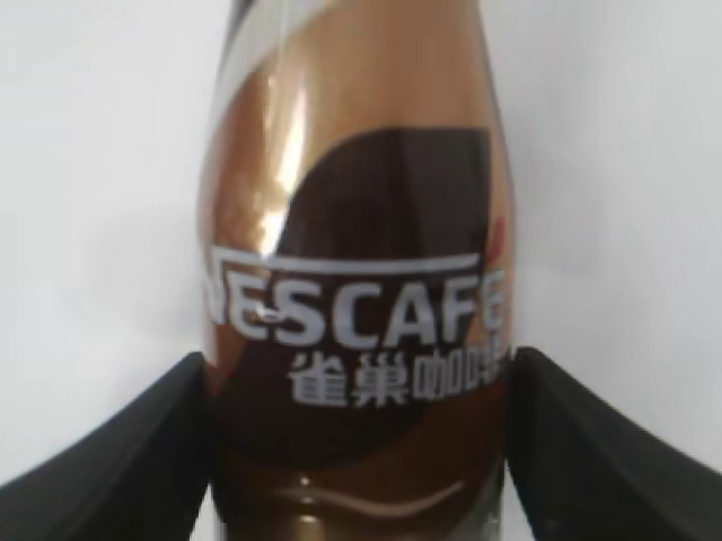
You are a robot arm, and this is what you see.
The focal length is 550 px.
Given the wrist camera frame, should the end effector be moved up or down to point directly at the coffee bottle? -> up
